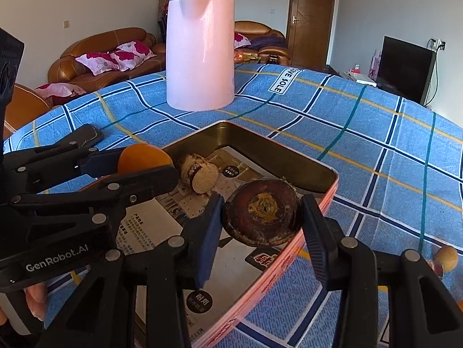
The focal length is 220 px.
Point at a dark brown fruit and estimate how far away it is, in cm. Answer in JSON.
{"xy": [260, 215], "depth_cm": 10.5}
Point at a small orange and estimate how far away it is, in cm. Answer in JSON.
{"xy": [139, 156], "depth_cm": 13.0}
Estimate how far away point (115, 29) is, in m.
2.486
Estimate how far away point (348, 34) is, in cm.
308.4
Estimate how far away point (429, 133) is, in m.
0.304
